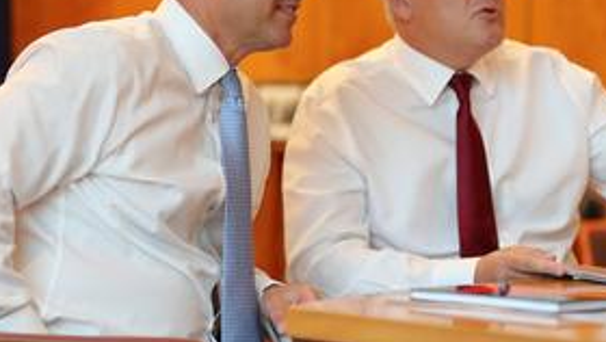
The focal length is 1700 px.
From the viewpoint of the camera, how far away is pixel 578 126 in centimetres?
338

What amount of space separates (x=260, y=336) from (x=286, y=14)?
0.53 metres

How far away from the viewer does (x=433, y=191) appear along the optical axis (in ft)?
10.6

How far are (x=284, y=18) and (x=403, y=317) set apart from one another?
86 cm

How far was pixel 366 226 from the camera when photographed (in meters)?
3.18

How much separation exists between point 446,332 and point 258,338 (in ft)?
2.51

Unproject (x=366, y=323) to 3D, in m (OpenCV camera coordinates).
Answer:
(0.08, 0.18, 2.01)

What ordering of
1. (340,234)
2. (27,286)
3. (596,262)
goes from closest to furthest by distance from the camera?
(27,286), (340,234), (596,262)

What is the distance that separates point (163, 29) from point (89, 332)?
1.69ft

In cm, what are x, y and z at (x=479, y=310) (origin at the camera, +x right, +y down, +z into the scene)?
(22, 17, 211)

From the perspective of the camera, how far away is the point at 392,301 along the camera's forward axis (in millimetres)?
2219

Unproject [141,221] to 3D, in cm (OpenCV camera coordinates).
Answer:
(-24, 8, 253)

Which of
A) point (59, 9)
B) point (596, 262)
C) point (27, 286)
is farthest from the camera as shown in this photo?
point (59, 9)

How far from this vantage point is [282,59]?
760 cm

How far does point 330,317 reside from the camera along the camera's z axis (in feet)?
6.74

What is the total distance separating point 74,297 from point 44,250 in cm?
9

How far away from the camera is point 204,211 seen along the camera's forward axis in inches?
104

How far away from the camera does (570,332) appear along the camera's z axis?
190cm

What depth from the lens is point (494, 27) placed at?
3.30 m

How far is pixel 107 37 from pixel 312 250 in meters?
0.72

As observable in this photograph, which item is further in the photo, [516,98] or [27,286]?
[516,98]

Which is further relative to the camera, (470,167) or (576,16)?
(576,16)

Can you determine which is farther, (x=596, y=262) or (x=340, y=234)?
(x=596, y=262)
